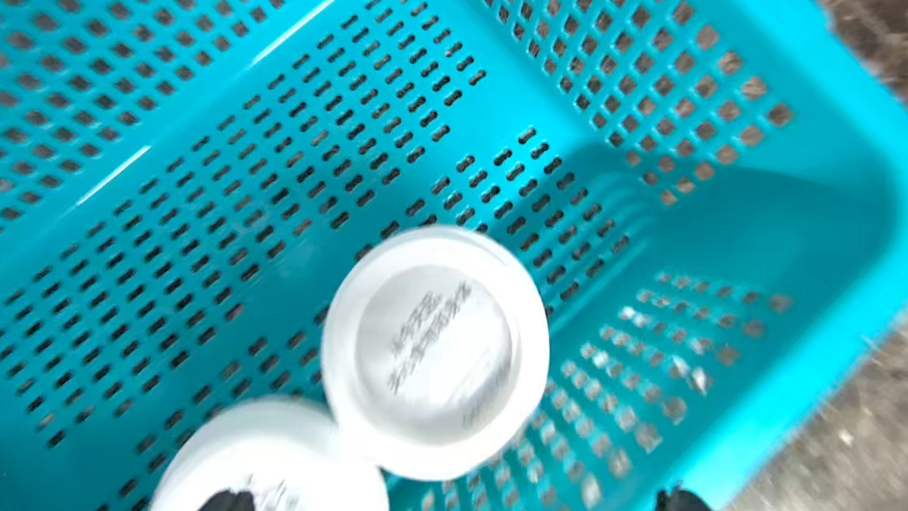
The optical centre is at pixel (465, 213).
Relative to the camera, what is the 3D location of the yogurt cup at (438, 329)? Give three values in centimetres along the axes x right, y forward, z up.
[-0.5, 17.8, -3.8]

